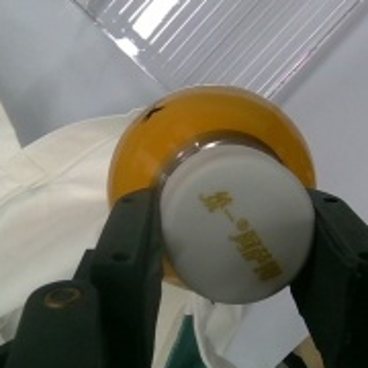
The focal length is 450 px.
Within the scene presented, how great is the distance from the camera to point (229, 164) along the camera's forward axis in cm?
8.8

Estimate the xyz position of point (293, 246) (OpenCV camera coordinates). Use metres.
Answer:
(0.022, 0.013, 0.090)

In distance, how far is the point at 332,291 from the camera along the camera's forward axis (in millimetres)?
80

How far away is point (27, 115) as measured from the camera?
37.1 centimetres

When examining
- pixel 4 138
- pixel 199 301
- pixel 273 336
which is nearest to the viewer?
pixel 199 301

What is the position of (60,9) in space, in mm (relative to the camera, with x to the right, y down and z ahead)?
(-99, -140, 358)

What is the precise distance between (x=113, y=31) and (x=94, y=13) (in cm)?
2.0

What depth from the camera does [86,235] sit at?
0.29 m

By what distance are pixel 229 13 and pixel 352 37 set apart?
0.331 feet

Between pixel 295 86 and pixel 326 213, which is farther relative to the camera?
pixel 295 86

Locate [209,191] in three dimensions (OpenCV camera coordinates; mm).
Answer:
(5, 1, 88)

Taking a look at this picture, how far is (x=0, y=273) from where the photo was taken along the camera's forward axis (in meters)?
0.30

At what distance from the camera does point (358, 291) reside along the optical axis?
7.3 centimetres

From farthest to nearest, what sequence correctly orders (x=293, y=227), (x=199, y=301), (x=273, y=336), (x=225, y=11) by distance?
1. (x=273, y=336)
2. (x=225, y=11)
3. (x=199, y=301)
4. (x=293, y=227)

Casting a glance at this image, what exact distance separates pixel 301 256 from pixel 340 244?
0.040 feet

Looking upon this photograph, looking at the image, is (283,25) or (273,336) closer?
(283,25)

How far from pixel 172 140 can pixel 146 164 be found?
10 millimetres

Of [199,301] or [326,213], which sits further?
[199,301]

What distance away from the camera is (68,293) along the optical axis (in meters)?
0.07

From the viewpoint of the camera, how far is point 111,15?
1.175 feet

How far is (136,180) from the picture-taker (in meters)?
0.12

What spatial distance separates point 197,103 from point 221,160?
0.122 feet
